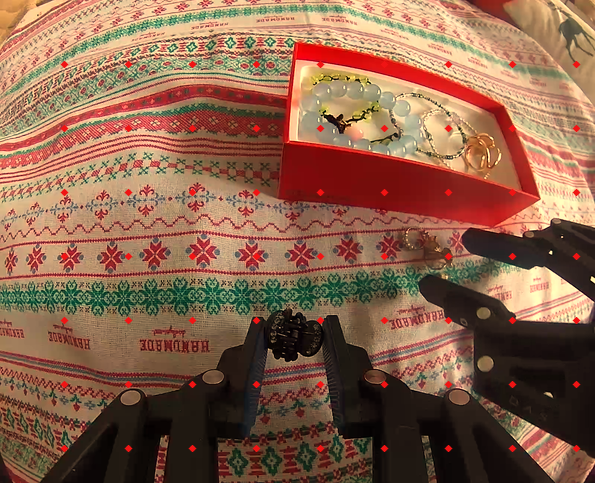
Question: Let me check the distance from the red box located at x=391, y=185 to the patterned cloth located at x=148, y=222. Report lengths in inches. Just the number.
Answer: 5.9

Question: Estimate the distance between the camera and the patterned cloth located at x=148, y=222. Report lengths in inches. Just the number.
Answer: 5.8

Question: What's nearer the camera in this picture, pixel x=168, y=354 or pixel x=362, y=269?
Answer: pixel x=168, y=354

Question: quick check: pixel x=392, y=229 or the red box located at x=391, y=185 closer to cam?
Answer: red box located at x=391, y=185

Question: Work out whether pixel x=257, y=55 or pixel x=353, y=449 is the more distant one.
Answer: pixel x=257, y=55

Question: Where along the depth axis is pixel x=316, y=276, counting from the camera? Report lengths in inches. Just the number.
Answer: 6.4

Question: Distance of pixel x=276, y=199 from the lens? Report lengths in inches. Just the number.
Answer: 7.0

